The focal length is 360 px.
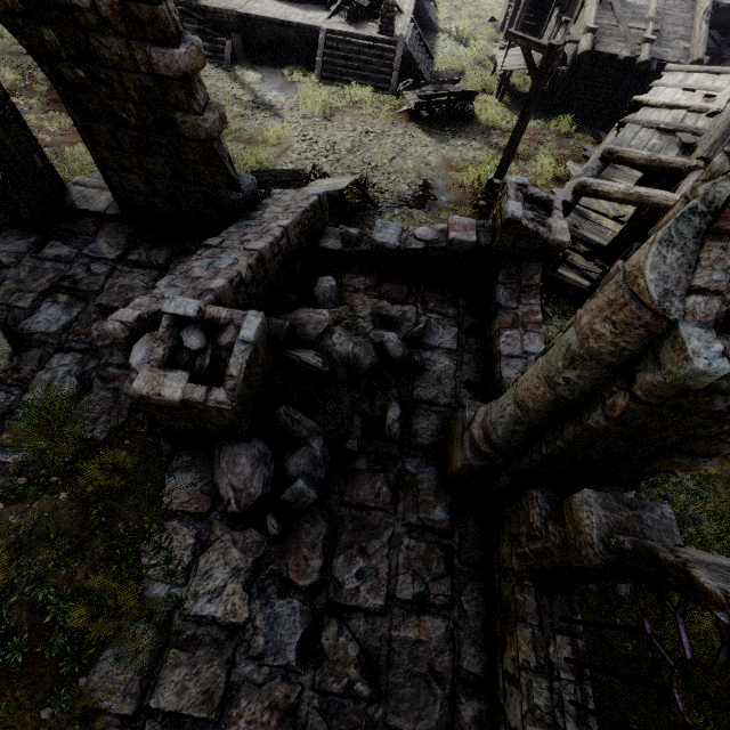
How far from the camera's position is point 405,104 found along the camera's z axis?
16938 millimetres

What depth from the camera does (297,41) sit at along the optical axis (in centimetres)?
1755

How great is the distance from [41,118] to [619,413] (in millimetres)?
21281

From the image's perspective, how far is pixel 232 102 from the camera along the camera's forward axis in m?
15.7

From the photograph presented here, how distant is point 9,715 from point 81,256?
778 centimetres

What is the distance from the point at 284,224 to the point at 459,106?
1421 centimetres

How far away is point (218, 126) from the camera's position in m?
6.91

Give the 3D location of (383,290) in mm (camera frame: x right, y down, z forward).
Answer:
(430, -1706, 8336)

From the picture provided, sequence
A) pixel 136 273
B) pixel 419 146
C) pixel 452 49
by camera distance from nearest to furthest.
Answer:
pixel 136 273 → pixel 419 146 → pixel 452 49

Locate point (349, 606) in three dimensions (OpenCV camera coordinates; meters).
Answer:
(-0.22, 3.39, 5.13)

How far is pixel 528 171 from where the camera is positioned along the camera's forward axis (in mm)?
15086

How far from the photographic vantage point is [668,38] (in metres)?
15.9

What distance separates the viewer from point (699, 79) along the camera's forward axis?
13.6 metres

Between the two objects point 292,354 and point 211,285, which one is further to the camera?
point 292,354

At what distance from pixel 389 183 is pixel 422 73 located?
8762 millimetres

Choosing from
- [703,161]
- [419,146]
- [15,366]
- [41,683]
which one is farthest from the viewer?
[419,146]

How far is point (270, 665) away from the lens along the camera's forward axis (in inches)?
186

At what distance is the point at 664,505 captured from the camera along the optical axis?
3.58 metres

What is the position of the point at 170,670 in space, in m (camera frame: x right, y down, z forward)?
(-2.45, 3.85, 4.60)

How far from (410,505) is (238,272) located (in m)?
4.86

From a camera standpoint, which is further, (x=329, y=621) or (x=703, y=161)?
(x=703, y=161)

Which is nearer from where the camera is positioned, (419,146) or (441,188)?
(441,188)

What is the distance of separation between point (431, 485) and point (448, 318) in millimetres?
3682
